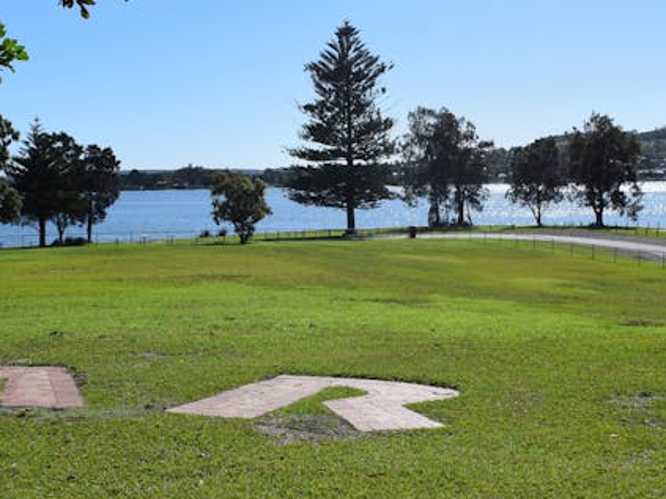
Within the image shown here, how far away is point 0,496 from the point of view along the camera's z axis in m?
7.19

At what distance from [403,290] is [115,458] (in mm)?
19942

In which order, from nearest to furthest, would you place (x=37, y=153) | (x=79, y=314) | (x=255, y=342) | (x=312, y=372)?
(x=312, y=372) → (x=255, y=342) → (x=79, y=314) → (x=37, y=153)

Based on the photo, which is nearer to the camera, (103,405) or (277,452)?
(277,452)

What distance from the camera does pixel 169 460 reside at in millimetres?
8212

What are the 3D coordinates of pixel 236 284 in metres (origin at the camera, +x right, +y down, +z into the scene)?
(-2.88, 1.05, 28.24)

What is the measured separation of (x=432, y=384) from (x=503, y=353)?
2619mm

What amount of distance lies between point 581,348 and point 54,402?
805cm

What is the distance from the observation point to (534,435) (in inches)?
359

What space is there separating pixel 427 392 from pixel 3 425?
4867mm

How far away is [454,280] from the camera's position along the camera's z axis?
3304 cm

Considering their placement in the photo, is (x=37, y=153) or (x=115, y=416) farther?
(x=37, y=153)

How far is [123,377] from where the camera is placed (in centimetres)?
1217

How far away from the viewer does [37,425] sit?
31.0 feet

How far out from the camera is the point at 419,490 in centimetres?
743

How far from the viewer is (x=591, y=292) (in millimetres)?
28833

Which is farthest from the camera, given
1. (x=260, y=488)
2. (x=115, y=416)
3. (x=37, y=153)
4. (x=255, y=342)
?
(x=37, y=153)

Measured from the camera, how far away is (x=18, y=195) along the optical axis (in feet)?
234

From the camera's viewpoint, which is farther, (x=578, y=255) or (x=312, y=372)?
(x=578, y=255)

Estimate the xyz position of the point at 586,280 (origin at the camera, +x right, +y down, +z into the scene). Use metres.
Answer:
(9.24, 1.16, 34.38)

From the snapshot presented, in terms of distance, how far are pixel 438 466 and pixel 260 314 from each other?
1179 cm

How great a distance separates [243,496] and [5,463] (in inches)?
91.5

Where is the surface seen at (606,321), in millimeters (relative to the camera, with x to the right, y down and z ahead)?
(5512, 1462, 18924)
